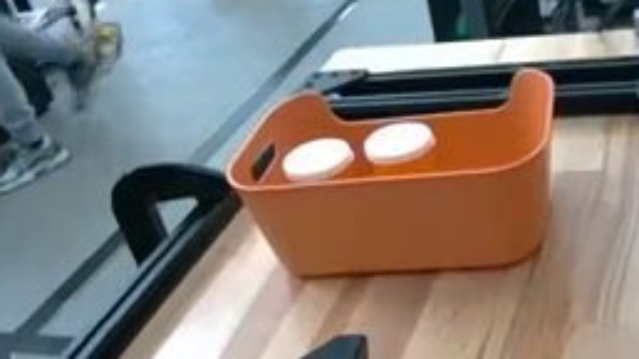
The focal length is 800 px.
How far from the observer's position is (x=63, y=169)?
3.010 m

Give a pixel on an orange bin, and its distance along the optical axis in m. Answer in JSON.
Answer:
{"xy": [412, 189], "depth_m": 0.461}

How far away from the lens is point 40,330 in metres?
2.152

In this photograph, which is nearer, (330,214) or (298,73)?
(330,214)

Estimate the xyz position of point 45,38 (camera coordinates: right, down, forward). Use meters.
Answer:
(-1.106, -0.577, 3.653)

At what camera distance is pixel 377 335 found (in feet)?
1.522

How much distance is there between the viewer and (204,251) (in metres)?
0.599

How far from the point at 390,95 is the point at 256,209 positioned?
265 mm

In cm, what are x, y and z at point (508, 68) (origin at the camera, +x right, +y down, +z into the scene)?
(16.9, -10.0, 70.8)

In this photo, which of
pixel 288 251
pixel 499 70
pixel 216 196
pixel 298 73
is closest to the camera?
pixel 288 251

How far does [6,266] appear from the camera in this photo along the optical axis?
2500 millimetres

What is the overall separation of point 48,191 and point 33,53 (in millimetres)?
840

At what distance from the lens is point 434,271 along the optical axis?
50.4 cm

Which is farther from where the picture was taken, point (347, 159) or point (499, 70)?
point (499, 70)

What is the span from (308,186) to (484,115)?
15.6 centimetres

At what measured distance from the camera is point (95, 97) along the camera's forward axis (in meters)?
3.572

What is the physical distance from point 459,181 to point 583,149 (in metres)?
0.184

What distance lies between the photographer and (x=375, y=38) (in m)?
3.398
